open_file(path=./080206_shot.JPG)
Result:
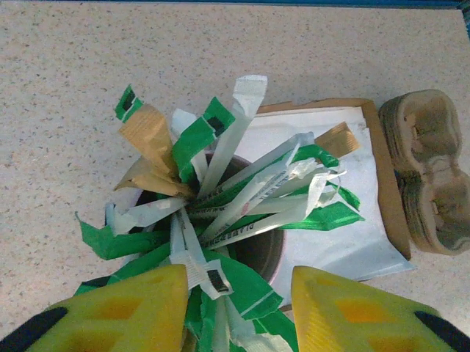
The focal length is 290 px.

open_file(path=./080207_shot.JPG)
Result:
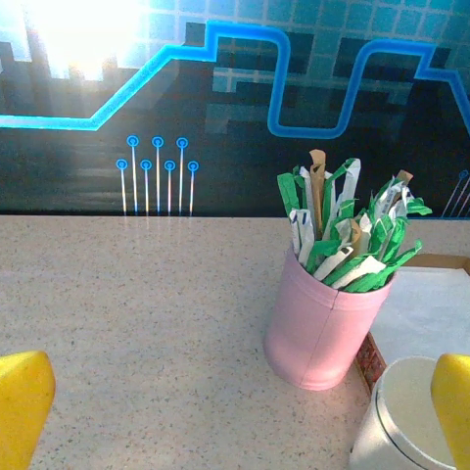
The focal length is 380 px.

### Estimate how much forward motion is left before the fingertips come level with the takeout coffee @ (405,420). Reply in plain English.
The gripper's remaining advance to be level with the takeout coffee @ (405,420) is 12.2 cm.

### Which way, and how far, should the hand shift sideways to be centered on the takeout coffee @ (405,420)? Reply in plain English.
The side-to-side move that centers the gripper on the takeout coffee @ (405,420) is 12.2 cm to the right.

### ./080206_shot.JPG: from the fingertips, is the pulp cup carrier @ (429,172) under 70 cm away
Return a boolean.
True

